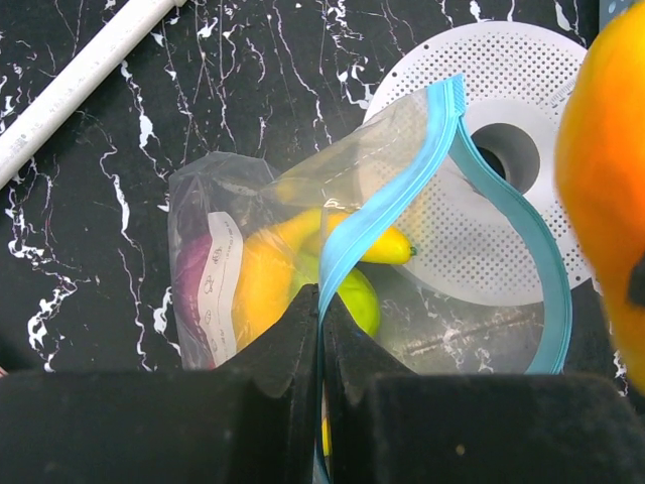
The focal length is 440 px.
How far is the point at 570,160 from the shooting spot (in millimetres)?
120

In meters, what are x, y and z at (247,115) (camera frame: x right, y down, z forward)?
(-0.064, -0.107, 0.371)

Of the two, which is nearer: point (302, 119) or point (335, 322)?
point (335, 322)

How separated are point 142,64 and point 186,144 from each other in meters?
0.081

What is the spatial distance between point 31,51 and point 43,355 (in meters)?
0.262

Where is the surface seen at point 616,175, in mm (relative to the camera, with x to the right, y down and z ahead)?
(74, -17, 108)

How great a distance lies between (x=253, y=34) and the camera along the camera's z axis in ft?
1.227

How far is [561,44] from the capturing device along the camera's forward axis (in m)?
0.301

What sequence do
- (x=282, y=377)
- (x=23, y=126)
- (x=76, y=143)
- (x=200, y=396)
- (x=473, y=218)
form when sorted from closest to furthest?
1. (x=200, y=396)
2. (x=282, y=377)
3. (x=473, y=218)
4. (x=23, y=126)
5. (x=76, y=143)

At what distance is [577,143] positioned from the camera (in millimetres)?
117

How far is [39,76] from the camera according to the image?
37.6 cm

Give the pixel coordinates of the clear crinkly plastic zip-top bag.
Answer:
(210,237)

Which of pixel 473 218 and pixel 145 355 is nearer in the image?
pixel 473 218

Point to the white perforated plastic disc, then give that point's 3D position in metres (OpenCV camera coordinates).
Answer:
[511,71], at (0.132, -0.119, 0.301)

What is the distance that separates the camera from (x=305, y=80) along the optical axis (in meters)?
0.371

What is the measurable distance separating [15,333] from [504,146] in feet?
1.403

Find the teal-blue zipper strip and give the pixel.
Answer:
(380, 216)

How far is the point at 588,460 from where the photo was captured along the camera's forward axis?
0.029 metres

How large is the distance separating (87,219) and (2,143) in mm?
85

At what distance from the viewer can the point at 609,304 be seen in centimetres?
11.9
